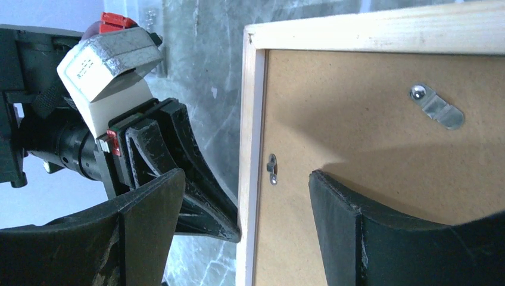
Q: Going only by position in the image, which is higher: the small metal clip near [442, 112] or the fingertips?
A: the small metal clip near [442, 112]
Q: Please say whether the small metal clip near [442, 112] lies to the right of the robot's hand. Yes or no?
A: yes
